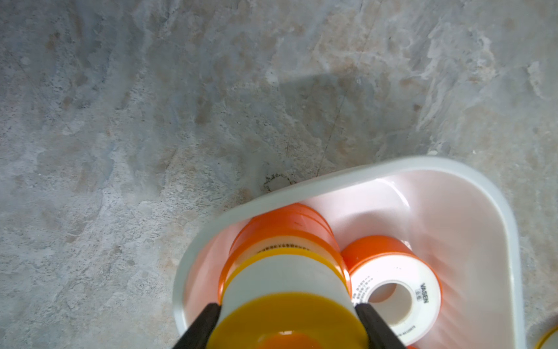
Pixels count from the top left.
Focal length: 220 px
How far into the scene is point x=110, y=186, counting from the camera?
Estimated at 16.5 cm.
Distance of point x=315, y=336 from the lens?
I'd say 6.3 cm.
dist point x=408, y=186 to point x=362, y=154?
Just about 3.8 cm.
